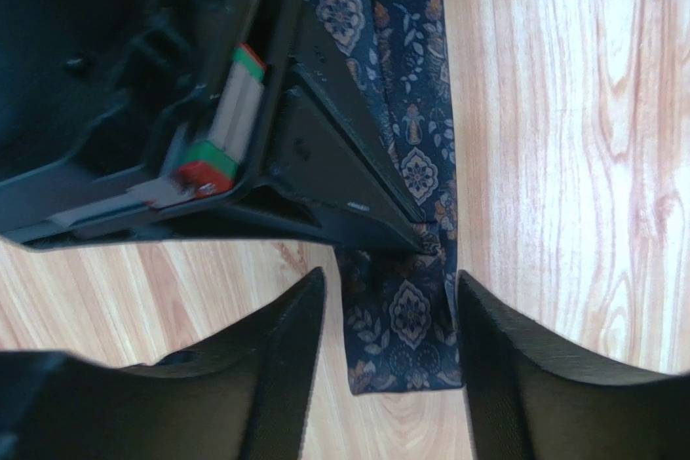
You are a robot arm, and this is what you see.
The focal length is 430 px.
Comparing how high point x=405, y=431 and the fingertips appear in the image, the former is lower.
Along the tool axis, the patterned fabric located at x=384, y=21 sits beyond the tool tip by 6.2 cm.
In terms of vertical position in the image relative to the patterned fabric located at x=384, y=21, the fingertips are further down.
